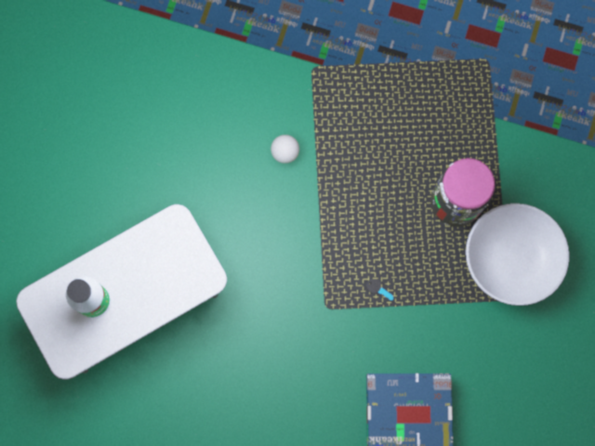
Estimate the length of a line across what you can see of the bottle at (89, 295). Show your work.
True size ≈ 4.5 cm
Opposite edges: (79, 311), (98, 283)
Size in pixels = sqrt((98 - 79)^2 + (311 - 283)^2) = 34 px
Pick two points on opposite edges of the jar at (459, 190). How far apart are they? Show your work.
True size ≈ 7.7 cm
Opposite edges: (441, 175), (483, 209)
Size in pixels = sqrt((483 - 441)^2 + (209 - 175)^2) = 54 px
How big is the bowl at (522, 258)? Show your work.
True size ≈ 15.0 cm
Opposite edges: (481, 217), (554, 290)
Size in pixels = sqrt((554 - 481)^2 + (290 - 217)^2) = 103 px
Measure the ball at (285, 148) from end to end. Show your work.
True size ≈ 4.2 cm
Opposite edges: (285, 135), (285, 163)
Size in pixels = 163 - 135 = 28 px
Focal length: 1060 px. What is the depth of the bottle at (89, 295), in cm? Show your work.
Distance = focal length * true size / size in pixels = 1060 * 4.5 / 34 = 140.3 cm
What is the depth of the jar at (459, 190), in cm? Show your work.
Distance = focal length * true size / size in pixels = 1060 * 7.7 / 54 = 151.1 cm
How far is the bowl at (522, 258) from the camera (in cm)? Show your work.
Distance = focal length * true size / size in pixels = 1060 * 15.0 / 103 = 154.4 cm
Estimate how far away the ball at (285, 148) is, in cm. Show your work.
Distance = focal length * true size / size in pixels = 1060 * 4.2 / 28 = 159.0 cm
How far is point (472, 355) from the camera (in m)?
1.561
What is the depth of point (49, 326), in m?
1.469
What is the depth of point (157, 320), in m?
1.472
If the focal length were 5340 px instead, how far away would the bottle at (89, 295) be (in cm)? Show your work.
Distance = focal length * true size / size in pixels = 5340 * 4.5 / 34 = 706.8 cm
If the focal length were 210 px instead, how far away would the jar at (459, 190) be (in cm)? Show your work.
Distance = focal length * true size / size in pixels = 210 * 7.7 / 54 = 29.9 cm
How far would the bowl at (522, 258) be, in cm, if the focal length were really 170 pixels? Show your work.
Distance = focal length * true size / size in pixels = 170 * 15.0 / 103 = 24.8 cm
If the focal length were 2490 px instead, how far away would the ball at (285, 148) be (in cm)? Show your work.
Distance = focal length * true size / size in pixels = 2490 * 4.2 / 28 = 373.5 cm
